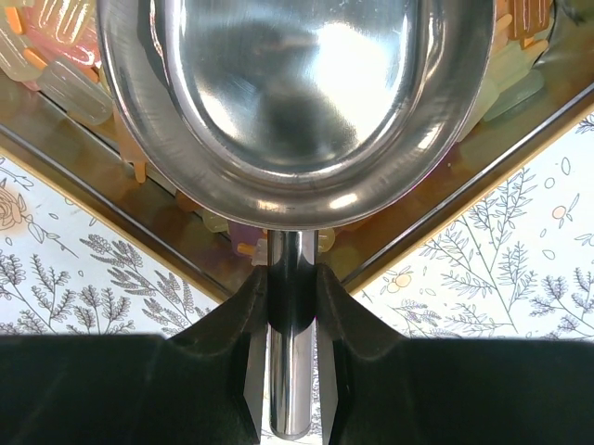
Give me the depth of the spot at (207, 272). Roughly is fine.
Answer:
approx. 0.15 m
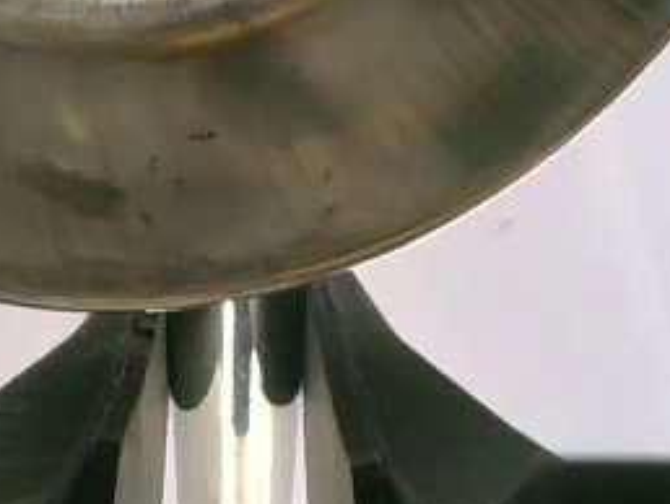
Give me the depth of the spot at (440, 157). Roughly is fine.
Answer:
approx. 0.12 m
